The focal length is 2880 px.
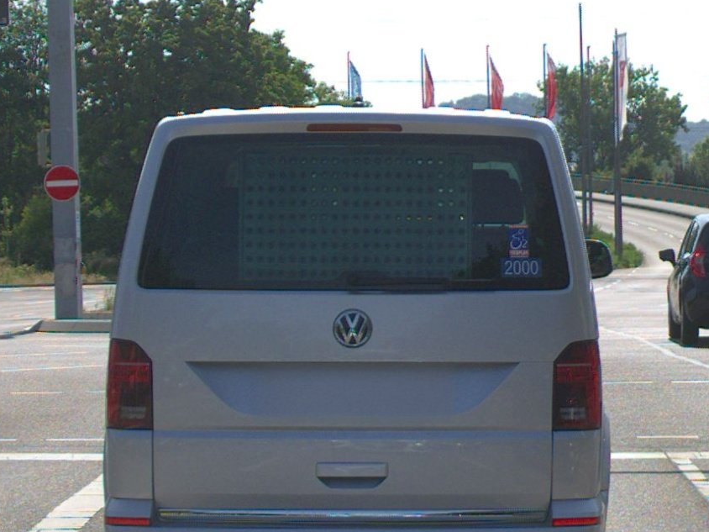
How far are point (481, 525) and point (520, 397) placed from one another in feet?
1.49

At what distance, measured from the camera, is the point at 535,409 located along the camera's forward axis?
9793 mm

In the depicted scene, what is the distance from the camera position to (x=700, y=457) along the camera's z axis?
18.0m

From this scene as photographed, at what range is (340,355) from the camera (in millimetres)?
9700

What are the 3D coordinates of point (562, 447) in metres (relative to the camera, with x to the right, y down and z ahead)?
(0.71, 0.62, 9.85)

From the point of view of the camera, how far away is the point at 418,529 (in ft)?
31.4

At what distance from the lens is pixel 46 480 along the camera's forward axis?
16.7 metres

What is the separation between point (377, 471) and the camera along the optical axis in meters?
9.80

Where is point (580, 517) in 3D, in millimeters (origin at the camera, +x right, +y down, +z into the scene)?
(769, 852, 9796)

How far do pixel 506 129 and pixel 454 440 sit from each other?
108 cm

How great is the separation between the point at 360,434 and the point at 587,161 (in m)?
1.29

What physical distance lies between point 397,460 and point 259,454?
0.47 metres

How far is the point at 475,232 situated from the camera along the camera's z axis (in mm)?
9936

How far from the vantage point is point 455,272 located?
9896mm

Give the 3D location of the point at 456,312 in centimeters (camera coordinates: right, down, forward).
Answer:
(35, 16, 981)

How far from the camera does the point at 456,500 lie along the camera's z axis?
9.78 m

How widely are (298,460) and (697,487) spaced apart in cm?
673

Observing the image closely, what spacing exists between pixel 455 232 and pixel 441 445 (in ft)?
2.43
